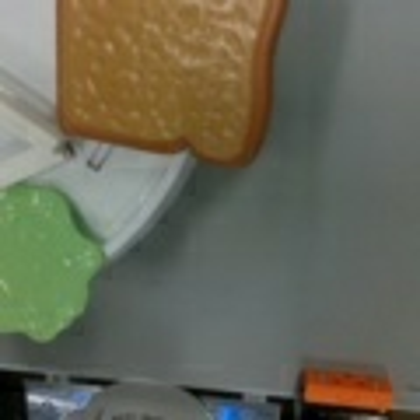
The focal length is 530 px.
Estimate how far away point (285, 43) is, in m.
0.286
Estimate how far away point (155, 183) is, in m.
0.230
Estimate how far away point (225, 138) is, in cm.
19.5
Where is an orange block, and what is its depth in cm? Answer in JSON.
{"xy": [344, 390], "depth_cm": 35.2}
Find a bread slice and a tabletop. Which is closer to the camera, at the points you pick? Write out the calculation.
Bread slice: pixel (166, 75), depth ≈ 19.2 cm
Tabletop: pixel (306, 246), depth ≈ 32.7 cm
Compare the depths: 19.2 < 32.7
Closer to the camera: bread slice
